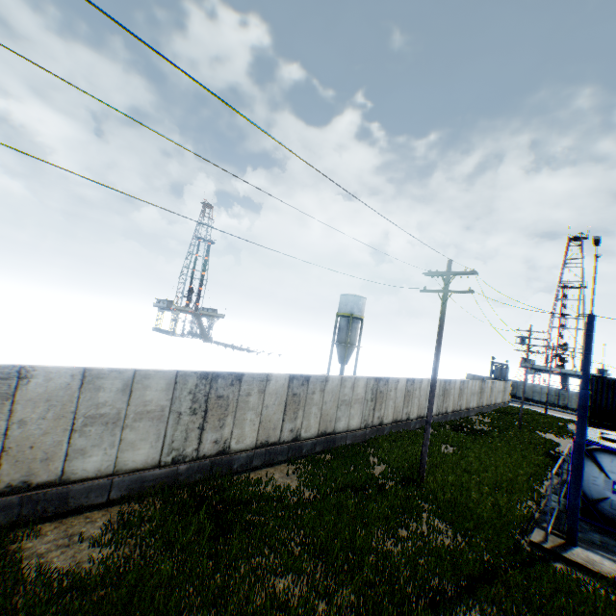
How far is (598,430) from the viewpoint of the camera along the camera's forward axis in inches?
635

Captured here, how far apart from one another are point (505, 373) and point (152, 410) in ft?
208

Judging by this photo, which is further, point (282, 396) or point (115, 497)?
point (282, 396)

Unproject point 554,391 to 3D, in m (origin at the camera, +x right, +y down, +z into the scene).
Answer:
(42.91, 14.47, 53.53)

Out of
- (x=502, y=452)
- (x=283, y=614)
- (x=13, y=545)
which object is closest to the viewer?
(x=283, y=614)

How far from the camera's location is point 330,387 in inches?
598

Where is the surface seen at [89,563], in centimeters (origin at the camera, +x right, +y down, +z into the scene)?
(-469, 549, 662)

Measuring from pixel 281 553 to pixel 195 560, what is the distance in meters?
2.15

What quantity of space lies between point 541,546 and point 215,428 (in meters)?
11.4

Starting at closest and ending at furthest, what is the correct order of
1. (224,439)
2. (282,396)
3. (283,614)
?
(283,614) → (224,439) → (282,396)

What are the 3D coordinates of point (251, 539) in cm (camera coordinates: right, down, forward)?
(-147, 604, 804)

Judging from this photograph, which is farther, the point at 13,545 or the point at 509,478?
the point at 509,478

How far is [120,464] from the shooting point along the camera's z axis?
870 cm

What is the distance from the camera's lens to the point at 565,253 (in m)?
66.3

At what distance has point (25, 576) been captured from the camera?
579cm

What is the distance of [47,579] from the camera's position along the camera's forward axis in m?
5.94

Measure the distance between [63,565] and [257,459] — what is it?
257 inches

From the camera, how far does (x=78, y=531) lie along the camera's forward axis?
746 centimetres

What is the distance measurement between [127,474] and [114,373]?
2.98m

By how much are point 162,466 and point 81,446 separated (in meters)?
2.43

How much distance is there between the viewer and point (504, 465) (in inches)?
682

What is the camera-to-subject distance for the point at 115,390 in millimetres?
8508

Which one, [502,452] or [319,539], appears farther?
[502,452]
